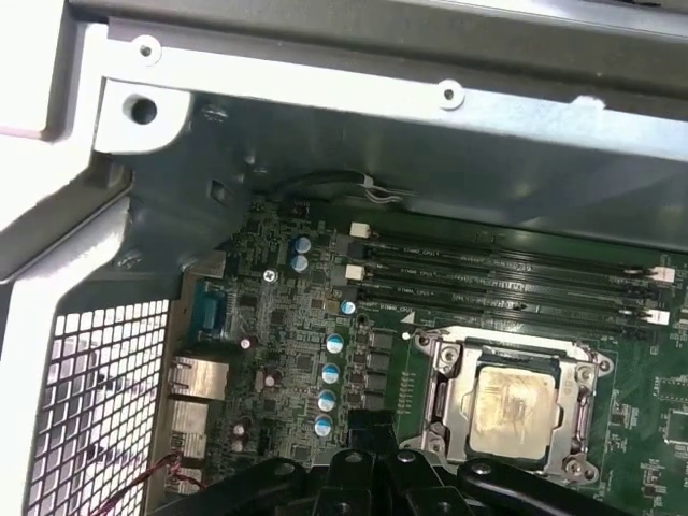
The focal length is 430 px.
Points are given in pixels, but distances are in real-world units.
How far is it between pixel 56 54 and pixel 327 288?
0.161 m

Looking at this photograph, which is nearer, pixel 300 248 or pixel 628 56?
pixel 628 56

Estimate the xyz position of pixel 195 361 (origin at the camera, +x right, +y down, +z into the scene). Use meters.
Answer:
(-0.064, 0.043, 0.187)

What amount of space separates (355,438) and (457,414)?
94 mm

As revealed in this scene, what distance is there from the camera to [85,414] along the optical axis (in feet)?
0.418

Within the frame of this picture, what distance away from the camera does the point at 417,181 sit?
0.536 feet

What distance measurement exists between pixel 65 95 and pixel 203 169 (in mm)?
49

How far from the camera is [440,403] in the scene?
0.694 ft

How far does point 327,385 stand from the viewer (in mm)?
216

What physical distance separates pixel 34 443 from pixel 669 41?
137 mm

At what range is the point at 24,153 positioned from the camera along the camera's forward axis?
2.77 inches

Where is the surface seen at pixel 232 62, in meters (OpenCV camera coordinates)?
(-0.018, -0.033, 0.069)

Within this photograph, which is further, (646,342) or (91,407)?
(646,342)

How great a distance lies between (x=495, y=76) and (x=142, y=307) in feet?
0.460

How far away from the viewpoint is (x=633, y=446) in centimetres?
21.7

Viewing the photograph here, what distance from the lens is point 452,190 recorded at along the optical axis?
17.0 cm

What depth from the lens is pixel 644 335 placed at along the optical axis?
217 mm

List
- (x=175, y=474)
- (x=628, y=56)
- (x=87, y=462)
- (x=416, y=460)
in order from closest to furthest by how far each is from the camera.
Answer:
(x=628, y=56) < (x=416, y=460) < (x=87, y=462) < (x=175, y=474)

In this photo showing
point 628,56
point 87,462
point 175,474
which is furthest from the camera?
point 175,474

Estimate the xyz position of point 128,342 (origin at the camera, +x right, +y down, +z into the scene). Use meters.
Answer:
(-0.075, 0.028, 0.149)

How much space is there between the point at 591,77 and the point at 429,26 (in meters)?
0.027

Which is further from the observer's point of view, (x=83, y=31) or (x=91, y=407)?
(x=91, y=407)

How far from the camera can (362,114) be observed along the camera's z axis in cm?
7.0
